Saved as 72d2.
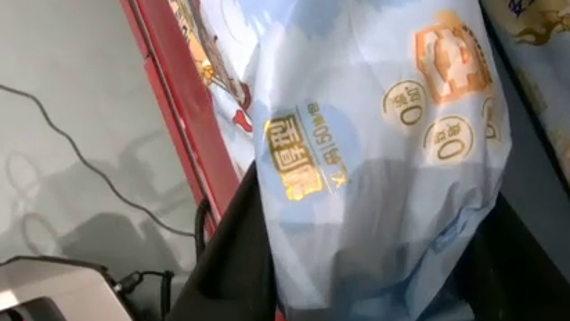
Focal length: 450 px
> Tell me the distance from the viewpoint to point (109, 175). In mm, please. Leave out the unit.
1119
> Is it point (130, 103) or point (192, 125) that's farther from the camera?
point (130, 103)
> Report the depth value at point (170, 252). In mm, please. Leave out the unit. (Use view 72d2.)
1076
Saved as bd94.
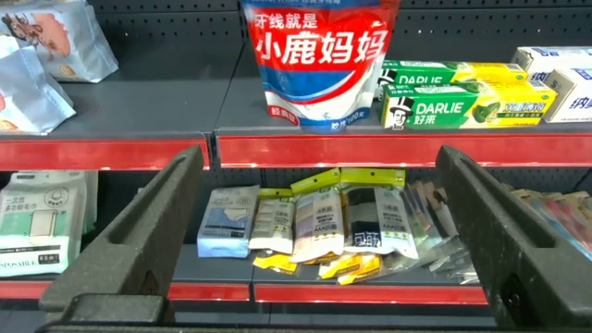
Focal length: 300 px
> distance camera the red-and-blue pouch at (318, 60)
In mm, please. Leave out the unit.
302
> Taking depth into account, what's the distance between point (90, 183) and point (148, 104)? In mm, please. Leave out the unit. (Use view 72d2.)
233
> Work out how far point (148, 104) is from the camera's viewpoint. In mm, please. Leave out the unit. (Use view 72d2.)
1162
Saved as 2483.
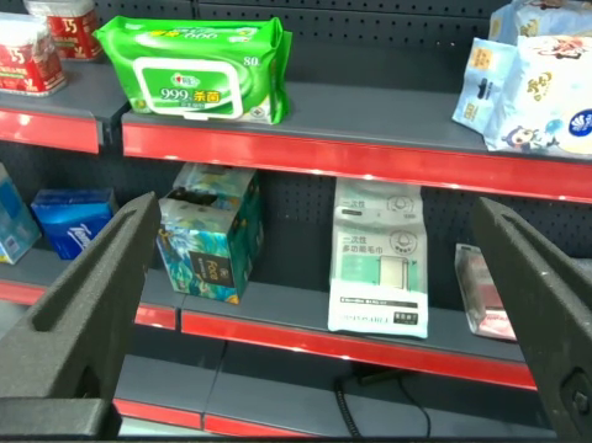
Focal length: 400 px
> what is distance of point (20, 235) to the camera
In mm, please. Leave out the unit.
783
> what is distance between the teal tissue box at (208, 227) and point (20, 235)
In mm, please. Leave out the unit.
428
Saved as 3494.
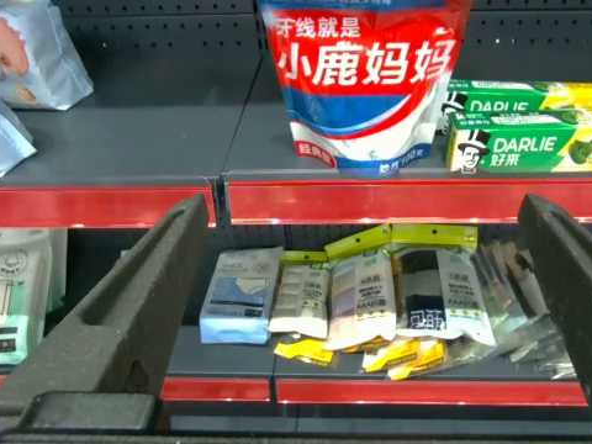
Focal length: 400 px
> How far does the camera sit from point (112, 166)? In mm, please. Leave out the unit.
399
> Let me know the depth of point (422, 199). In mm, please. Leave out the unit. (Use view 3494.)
350
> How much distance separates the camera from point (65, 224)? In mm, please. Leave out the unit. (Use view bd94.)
692
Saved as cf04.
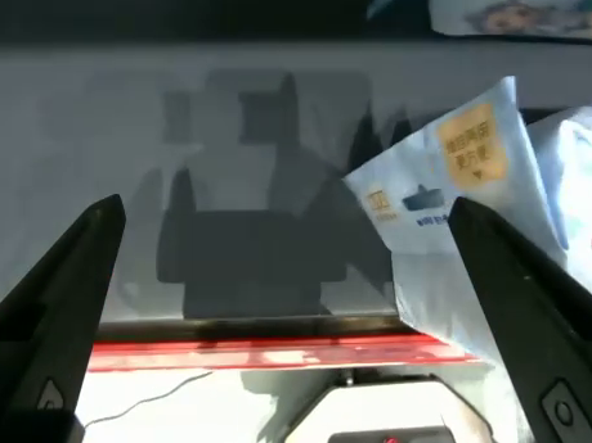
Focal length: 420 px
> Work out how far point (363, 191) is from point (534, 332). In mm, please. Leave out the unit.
112
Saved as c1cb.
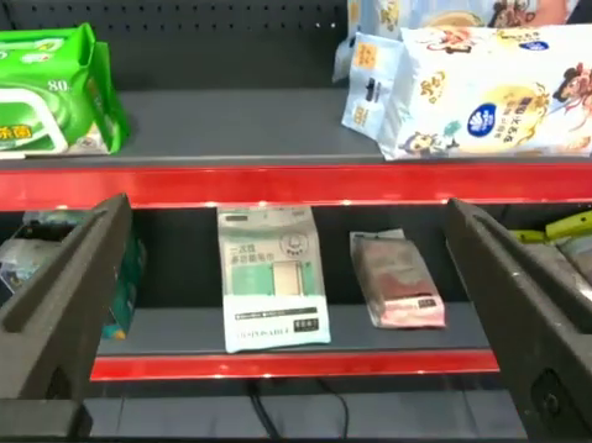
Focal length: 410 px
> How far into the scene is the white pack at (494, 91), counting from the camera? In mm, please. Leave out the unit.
363
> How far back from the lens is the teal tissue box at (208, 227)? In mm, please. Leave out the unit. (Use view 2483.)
634
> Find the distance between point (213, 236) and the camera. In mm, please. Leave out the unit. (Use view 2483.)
634
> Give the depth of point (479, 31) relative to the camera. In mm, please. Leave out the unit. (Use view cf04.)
213
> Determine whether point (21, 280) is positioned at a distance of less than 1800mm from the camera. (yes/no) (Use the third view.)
Yes
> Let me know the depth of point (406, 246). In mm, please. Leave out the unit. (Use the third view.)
740
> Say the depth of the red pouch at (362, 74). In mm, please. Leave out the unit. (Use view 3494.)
296
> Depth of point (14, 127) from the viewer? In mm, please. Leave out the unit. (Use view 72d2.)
1137
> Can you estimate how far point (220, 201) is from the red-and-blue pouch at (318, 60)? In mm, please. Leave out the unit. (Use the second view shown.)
550
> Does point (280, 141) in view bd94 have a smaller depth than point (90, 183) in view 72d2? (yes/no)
Yes
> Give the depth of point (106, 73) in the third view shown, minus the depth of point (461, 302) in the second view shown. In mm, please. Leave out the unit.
-141
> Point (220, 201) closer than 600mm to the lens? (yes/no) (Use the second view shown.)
No
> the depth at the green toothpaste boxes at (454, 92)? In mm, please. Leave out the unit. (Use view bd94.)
338
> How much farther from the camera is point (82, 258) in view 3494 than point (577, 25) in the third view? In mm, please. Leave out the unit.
398
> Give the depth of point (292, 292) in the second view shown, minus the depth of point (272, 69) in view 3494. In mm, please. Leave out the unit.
130
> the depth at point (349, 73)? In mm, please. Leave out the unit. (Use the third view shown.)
591
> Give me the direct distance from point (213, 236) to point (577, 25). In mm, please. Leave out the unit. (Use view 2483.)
541
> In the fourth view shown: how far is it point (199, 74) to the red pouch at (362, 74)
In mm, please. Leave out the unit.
317
